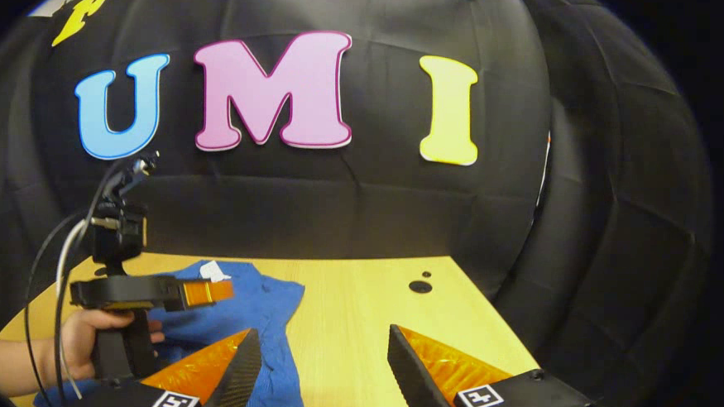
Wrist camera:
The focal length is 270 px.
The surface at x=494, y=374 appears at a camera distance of 0.079 metres.
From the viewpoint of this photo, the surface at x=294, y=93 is 0.513 metres away.
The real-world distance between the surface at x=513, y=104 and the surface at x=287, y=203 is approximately 0.703 metres.
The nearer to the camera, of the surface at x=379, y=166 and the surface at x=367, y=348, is the surface at x=367, y=348.
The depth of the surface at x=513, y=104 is 0.619 metres.
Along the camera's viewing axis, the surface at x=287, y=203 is 0.609 metres out.
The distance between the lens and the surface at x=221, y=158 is 0.541 metres.
